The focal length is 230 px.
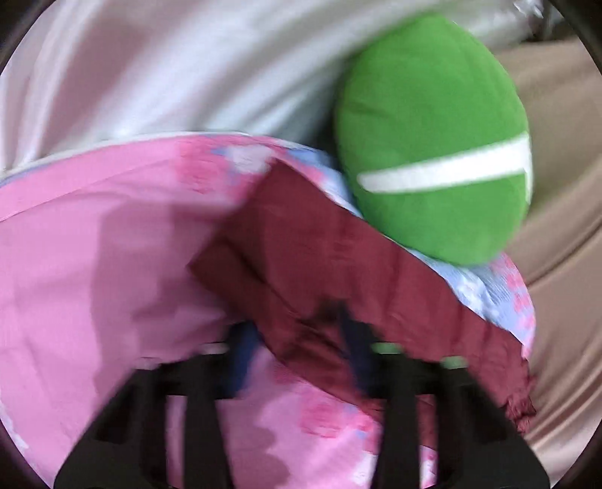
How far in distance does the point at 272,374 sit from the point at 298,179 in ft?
0.379

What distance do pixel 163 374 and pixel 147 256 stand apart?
5.9cm

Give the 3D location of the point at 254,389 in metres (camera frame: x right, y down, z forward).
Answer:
(-0.022, 0.069, 0.095)

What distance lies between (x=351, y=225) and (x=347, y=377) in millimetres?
93

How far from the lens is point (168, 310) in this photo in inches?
3.63

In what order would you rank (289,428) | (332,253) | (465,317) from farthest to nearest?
(465,317)
(332,253)
(289,428)

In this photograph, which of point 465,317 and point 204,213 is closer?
point 204,213

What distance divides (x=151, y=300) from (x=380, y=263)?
0.137 metres

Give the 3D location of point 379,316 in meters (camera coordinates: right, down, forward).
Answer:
(0.049, 0.043, 0.134)

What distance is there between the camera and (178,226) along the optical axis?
0.352 ft

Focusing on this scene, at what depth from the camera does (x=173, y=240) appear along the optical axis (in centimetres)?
10.4

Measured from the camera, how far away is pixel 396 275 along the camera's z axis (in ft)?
0.497

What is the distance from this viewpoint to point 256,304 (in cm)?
10.4

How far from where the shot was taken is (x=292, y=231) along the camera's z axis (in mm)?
125

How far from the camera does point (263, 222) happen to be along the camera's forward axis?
119 millimetres

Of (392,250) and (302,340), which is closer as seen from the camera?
(302,340)

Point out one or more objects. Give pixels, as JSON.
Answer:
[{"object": "green plush cushion", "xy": [432, 143]}]

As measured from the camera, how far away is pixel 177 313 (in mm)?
94
